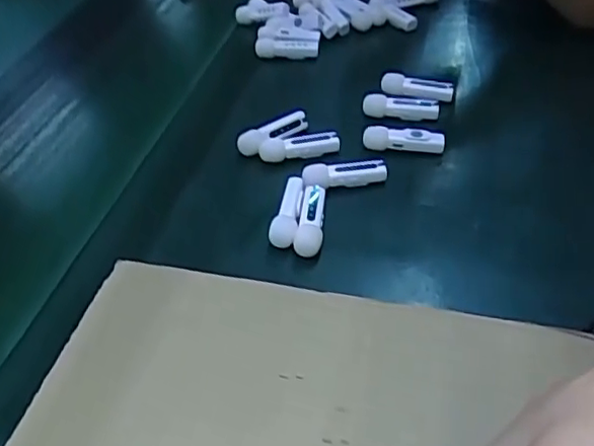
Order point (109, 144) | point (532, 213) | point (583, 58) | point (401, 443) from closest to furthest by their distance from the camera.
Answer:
point (401, 443) < point (532, 213) < point (109, 144) < point (583, 58)

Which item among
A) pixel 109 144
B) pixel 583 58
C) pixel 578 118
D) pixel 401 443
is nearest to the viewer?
pixel 401 443

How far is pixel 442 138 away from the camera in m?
0.50

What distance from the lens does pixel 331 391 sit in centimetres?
32.6

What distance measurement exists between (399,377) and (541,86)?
0.49 metres

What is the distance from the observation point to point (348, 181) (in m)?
0.48

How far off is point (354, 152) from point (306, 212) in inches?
3.72

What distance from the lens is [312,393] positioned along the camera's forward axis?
1.068 ft

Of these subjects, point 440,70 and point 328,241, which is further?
point 440,70

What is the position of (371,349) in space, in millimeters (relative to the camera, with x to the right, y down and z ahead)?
(41, 70, 342)

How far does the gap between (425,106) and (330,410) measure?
31.6cm

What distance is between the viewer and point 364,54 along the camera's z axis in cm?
64.8

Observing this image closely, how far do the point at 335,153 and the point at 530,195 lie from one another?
0.530 feet

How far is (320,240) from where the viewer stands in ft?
1.41

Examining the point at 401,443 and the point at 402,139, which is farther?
the point at 402,139

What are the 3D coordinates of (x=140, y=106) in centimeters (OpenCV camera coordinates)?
(-16.2, -12.0, 64.0)

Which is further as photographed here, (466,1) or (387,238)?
(466,1)

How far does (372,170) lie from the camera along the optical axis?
18.83 inches

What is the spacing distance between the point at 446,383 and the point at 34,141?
46.3 centimetres

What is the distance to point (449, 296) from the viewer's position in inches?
15.91

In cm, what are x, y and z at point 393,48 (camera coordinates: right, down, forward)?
(10.3, -18.6, 65.7)

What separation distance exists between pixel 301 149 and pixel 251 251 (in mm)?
115

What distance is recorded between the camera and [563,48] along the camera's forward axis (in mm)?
644
